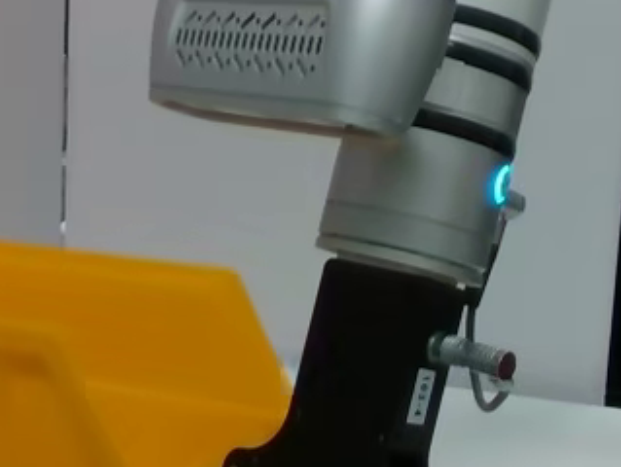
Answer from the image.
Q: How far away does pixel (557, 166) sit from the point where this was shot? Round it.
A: about 0.80 meters
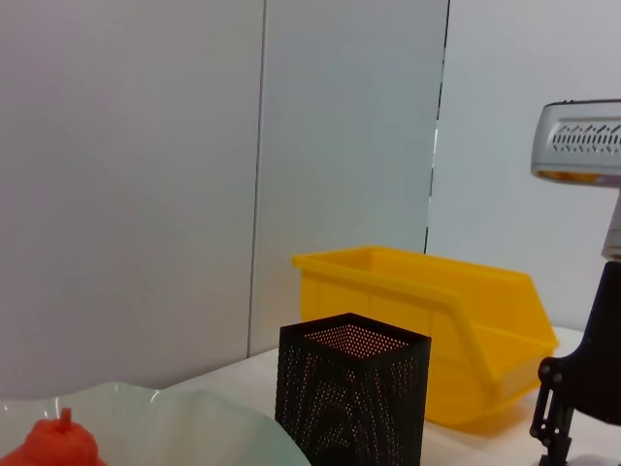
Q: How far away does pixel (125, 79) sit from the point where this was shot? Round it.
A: about 0.49 meters
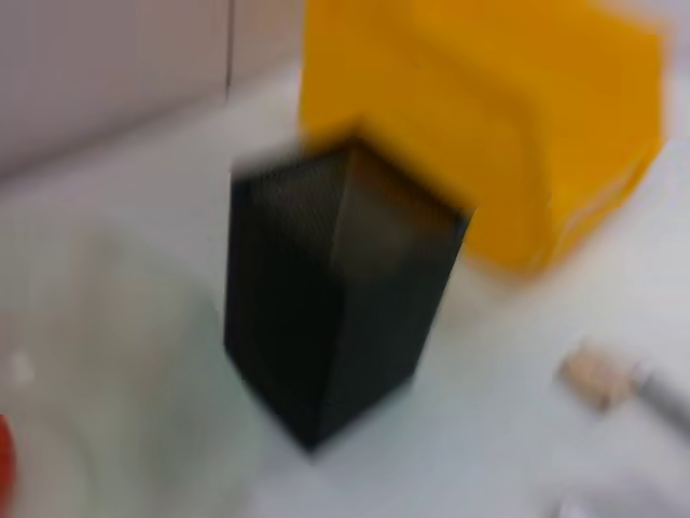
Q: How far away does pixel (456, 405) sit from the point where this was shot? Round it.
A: about 0.33 meters
